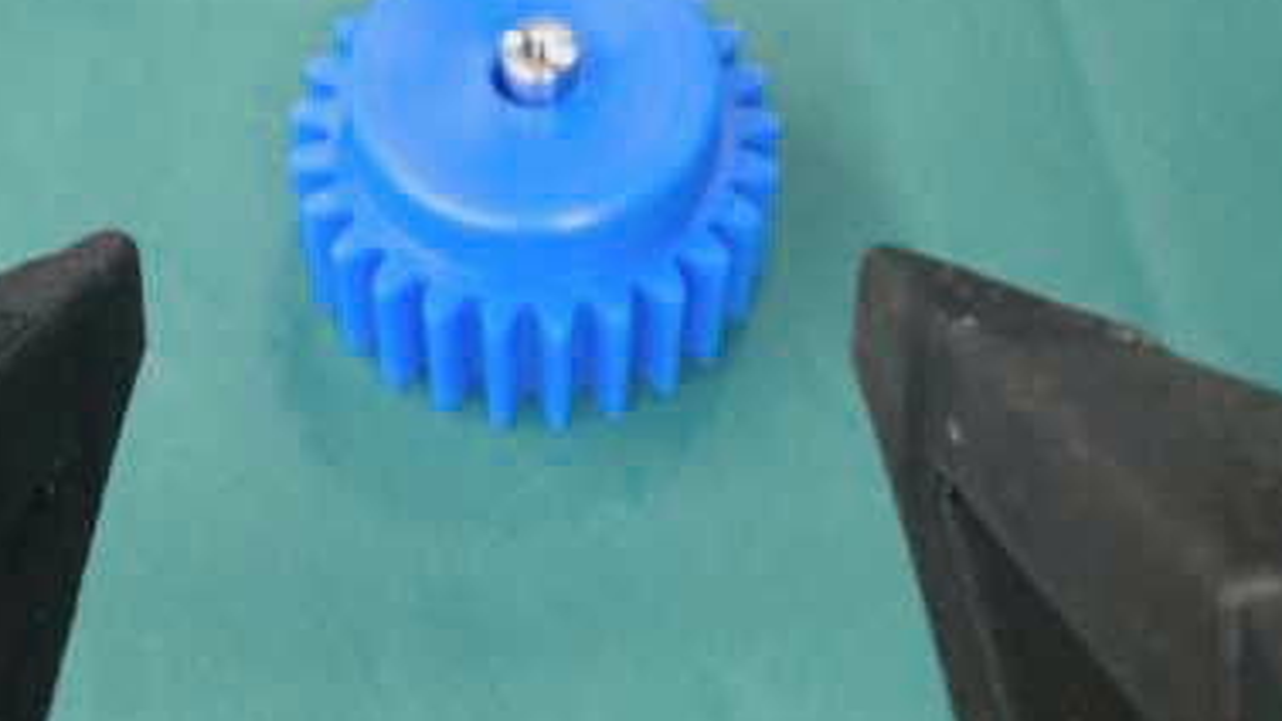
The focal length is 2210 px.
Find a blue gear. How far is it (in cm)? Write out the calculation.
Position in the image: (566, 246)
Opposite edges: (294, 180), (777, 180)
Apparent span = 777 − 294 = 483 px
Real span ≈ 7.7 cm
Distance = focal length × real span ÷ apparent span = 2210 × 7.7 ÷ 483 = 35.2 cm
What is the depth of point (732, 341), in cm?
36.7
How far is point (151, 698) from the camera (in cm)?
33.2
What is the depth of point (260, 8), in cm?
40.8
